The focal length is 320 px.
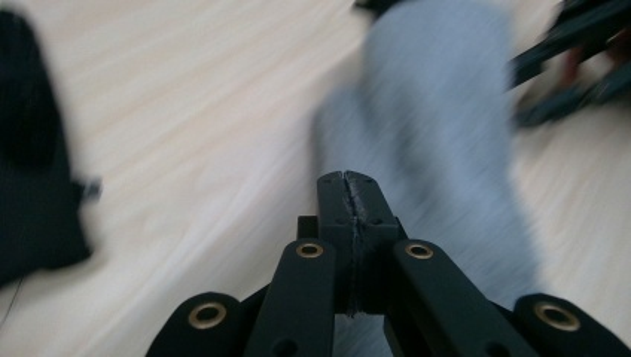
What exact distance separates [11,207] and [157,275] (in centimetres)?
7.2

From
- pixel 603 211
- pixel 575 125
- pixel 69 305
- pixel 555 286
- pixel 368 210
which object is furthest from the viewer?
pixel 575 125

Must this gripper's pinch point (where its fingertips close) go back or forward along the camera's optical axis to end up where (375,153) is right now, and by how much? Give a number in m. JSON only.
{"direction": "forward", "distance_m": 0.083}

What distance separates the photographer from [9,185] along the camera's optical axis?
15.2 cm

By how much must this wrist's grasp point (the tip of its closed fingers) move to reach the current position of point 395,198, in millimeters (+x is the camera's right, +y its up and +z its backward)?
(37, -4, -76)

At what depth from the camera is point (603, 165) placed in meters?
0.236

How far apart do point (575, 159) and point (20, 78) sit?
0.365 m

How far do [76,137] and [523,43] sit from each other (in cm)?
35.9

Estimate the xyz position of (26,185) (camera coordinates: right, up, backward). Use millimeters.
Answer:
(-139, -3, -153)

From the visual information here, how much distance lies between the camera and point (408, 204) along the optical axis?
188mm

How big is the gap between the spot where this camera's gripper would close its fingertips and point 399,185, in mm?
87

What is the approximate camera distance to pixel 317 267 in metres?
0.068

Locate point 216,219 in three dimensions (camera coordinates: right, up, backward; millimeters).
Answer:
(-55, -22, -178)

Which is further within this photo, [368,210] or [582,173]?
[582,173]

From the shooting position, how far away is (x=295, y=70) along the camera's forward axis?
0.785 ft

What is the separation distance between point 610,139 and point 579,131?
0.083 ft

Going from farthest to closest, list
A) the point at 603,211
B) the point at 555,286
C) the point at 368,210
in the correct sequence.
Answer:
the point at 603,211
the point at 555,286
the point at 368,210

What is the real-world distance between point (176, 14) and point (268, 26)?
2.81 inches

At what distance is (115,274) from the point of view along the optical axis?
158mm

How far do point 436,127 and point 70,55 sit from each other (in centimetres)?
24.4

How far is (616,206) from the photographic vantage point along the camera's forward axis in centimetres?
22.0

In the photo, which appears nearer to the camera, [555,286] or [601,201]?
[555,286]

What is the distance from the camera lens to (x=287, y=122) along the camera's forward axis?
0.708 ft

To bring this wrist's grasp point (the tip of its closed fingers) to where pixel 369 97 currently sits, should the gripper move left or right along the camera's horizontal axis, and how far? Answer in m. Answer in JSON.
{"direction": "right", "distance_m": 0.025}

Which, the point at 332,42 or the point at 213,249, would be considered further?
the point at 332,42

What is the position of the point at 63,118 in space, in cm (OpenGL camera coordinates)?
(-15.3, 3.7, -19.4)

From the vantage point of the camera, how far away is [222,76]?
0.743 feet
